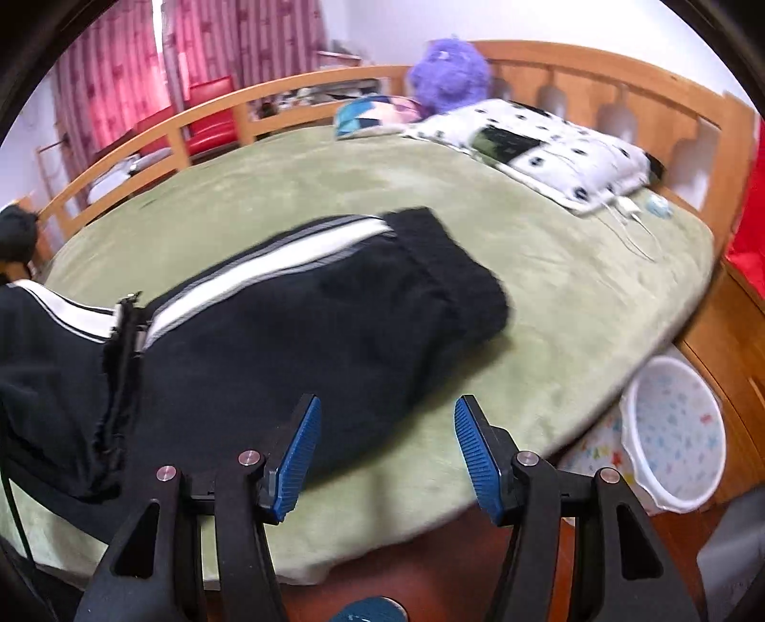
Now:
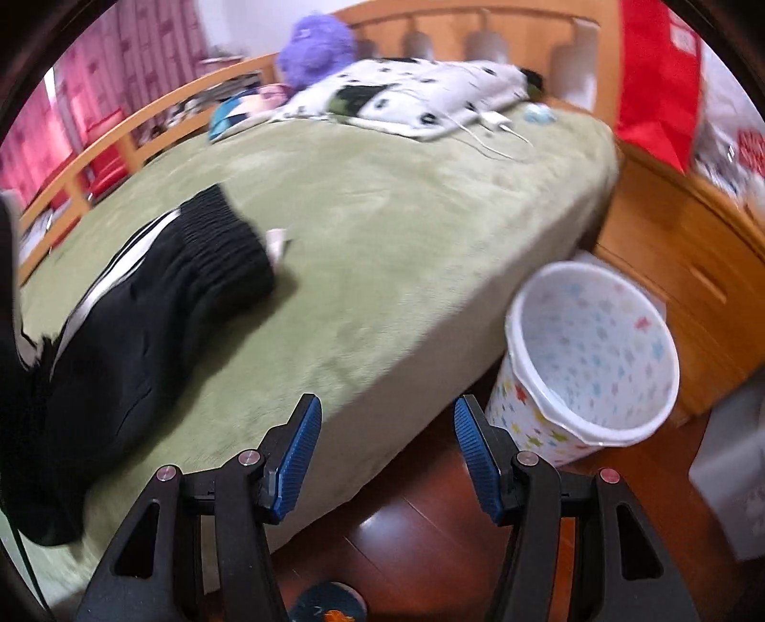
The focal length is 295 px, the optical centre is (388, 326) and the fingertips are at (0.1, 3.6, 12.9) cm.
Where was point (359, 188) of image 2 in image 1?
[539, 254]
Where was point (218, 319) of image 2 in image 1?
[454, 361]
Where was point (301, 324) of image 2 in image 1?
[521, 382]
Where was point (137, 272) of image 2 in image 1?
[326, 270]
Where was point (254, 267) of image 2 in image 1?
[502, 323]
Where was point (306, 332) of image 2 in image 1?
[526, 390]
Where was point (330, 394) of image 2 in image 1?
[535, 444]
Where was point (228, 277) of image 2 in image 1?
[483, 327]
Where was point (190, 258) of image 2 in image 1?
[444, 293]
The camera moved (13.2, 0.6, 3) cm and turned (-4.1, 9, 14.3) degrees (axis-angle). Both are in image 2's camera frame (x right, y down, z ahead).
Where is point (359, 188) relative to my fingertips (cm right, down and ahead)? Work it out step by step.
Same point in image 1: (539, 254)
Lens distortion: too large to triangulate
Depth by eye ≈ 29.3 cm
Right of the camera ≈ -3.1 cm
Down from the camera ≈ -15.0 cm
From the fingertips = (right, down, depth) − fingertips = (-3.1, -15.0, 29.3) − (0.1, 3.6, 12.9) = (-3.2, -18.6, 16.4) cm
Between the fingers? no
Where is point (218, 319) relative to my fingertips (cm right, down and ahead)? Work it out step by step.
Same point in image 1: (454, 361)
Lens distortion: too large to triangulate
Depth by eye ≈ 17.7 cm
Right of the camera ≈ -11.5 cm
Down from the camera ≈ -0.5 cm
From the fingertips = (right, down, depth) − fingertips = (-11.5, -0.5, 17.7) − (0.1, 3.6, 12.9) = (-11.6, -4.1, 4.8) cm
Between the fingers? no
